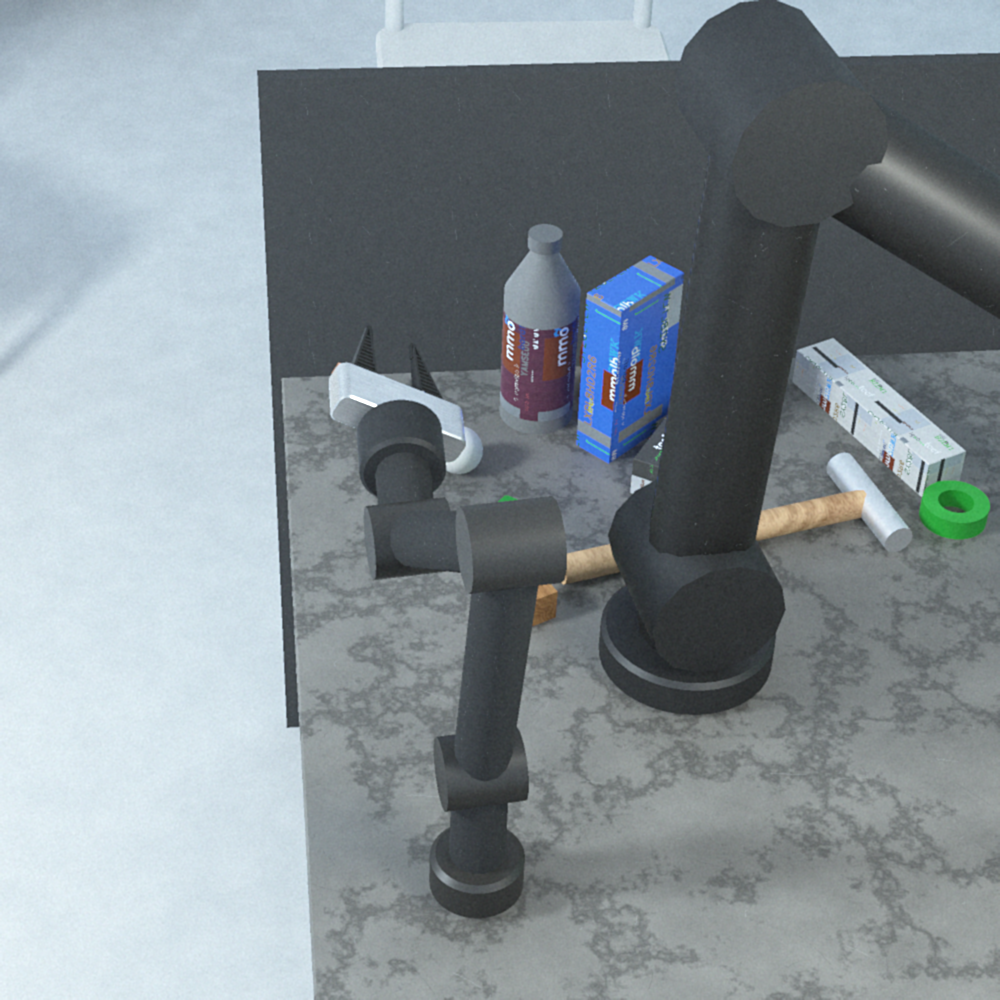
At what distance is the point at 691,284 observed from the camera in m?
1.49

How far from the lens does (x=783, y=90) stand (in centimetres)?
133.9

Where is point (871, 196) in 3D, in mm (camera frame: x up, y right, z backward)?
(200, 245, -1398)

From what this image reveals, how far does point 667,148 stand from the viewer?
2.23 m

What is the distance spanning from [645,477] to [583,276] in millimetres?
508

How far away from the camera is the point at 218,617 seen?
287.0 centimetres

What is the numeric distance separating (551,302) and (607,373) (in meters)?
0.08

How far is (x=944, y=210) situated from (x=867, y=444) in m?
0.56

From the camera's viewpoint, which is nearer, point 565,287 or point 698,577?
point 698,577

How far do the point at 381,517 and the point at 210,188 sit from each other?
93.18 inches

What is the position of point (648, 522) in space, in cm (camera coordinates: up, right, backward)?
(-1.8, 11.6, -164.9)

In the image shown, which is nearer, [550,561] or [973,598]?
[550,561]

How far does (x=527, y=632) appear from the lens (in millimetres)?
1308

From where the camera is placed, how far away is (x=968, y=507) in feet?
6.16

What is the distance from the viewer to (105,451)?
314.0 centimetres

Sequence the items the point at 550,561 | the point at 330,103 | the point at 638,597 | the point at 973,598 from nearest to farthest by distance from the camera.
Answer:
the point at 550,561
the point at 638,597
the point at 973,598
the point at 330,103

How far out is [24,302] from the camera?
3432mm
